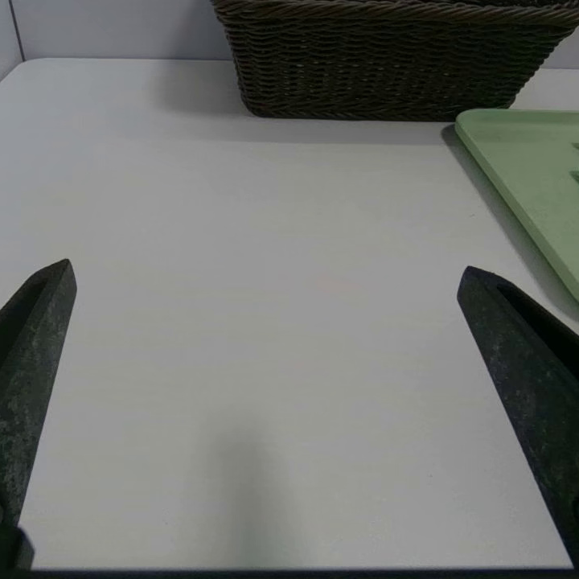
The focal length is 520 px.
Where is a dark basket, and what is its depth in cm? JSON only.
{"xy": [339, 59], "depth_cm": 40.8}
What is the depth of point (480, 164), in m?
0.38
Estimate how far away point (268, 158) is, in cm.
40.1
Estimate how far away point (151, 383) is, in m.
0.23
